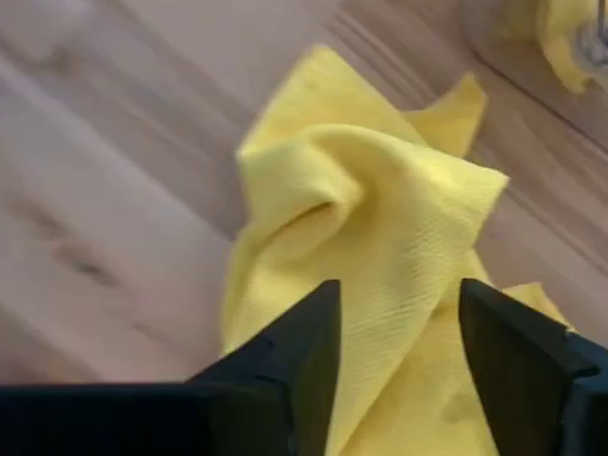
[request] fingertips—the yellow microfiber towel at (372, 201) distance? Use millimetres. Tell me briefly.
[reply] From the end effector fingertips to the yellow microfiber towel at (372, 201) it is 49 mm.
